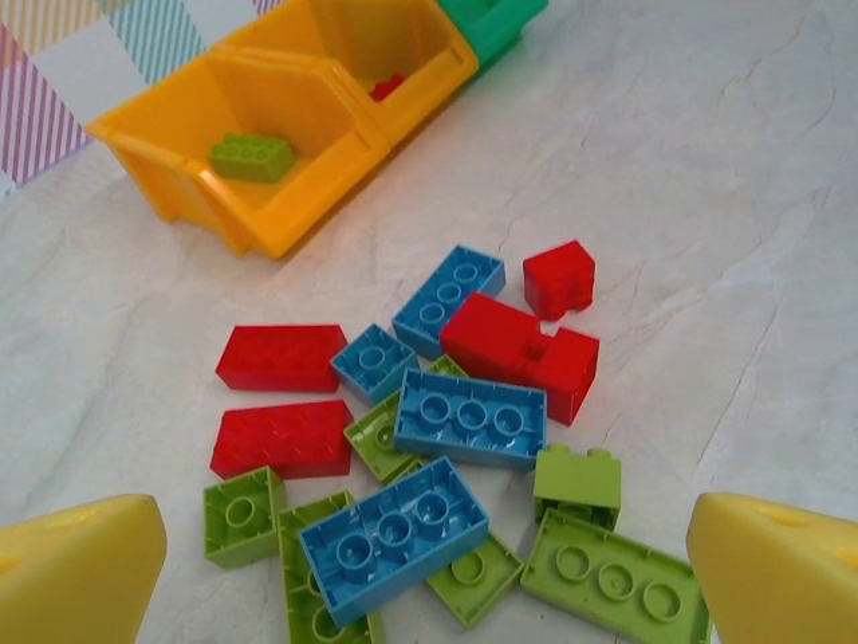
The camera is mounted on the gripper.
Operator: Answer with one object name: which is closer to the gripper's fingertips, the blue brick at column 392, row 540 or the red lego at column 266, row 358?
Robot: The blue brick.
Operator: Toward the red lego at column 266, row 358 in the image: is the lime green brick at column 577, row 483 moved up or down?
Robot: Up.
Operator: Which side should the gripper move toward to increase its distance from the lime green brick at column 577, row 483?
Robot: Left.
